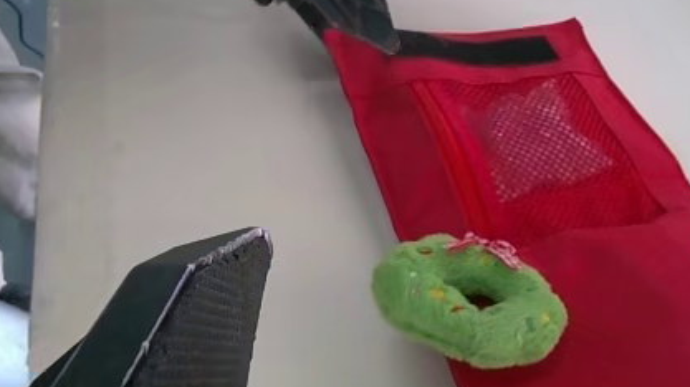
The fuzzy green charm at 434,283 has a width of 7.6 cm.
